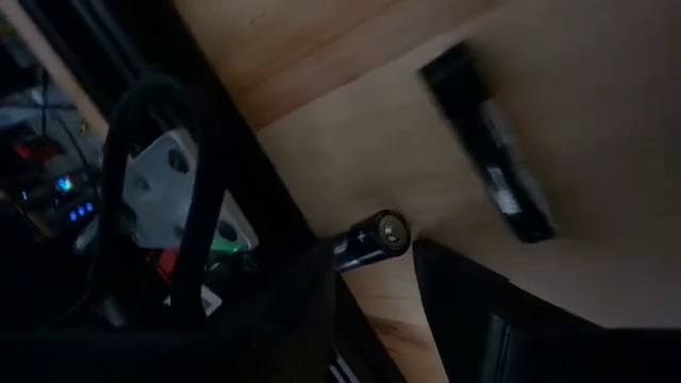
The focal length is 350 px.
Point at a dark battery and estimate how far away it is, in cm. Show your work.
Pixel: (366, 238)
Opposite edges: (363, 220), (376, 262)
Span in pixels = √((376 - 363)² + (262 - 220)²) = 44 px
Physical span ≈ 1.3 cm
Depth = focal length × physical span / span in pixels = 350 × 1.3 / 44 = 10.3 cm
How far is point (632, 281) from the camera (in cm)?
6.7
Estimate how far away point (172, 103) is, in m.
0.11
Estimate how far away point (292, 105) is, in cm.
9.7
